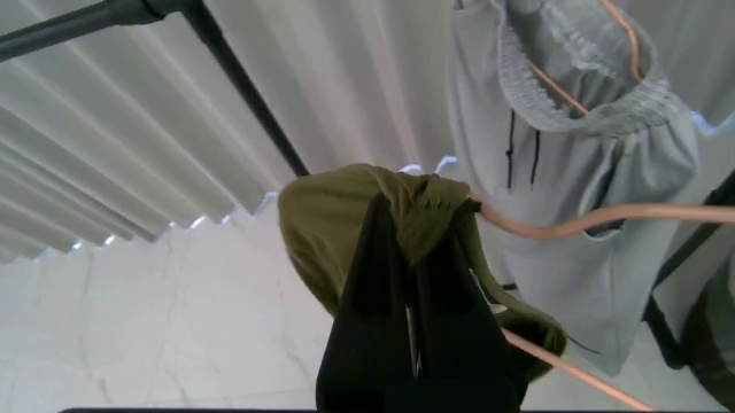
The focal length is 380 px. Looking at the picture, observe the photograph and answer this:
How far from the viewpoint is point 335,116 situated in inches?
50.58

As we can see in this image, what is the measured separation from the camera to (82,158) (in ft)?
4.293

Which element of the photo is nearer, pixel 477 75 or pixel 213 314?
pixel 477 75

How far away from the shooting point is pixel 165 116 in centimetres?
121.5

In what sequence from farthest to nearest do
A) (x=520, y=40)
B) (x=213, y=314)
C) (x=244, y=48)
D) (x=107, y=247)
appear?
(x=107, y=247)
(x=213, y=314)
(x=244, y=48)
(x=520, y=40)

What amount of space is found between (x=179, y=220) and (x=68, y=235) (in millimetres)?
576

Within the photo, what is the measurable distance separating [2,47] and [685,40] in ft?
4.882

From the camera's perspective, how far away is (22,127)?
118.2 centimetres

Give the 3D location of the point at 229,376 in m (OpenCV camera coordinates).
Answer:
(-0.483, 0.598, 1.303)

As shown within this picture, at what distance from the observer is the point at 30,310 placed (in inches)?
68.07

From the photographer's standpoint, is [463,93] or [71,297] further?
[71,297]

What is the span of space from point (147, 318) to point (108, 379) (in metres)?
0.249

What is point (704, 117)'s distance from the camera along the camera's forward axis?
1319 millimetres

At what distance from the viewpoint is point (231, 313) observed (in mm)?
1440

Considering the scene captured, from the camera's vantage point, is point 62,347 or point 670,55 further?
point 62,347

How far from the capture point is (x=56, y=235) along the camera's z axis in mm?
1729

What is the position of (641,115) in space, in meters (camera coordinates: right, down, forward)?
(0.237, -0.080, 0.314)

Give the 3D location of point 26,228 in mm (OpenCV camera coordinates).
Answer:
(-1533, 92, 1652)

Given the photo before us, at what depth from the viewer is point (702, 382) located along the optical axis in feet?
3.124

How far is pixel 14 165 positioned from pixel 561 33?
1.750 metres

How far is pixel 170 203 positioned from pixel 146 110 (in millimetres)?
525

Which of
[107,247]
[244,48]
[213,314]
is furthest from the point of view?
[107,247]

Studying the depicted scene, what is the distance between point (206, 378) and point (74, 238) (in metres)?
1.049
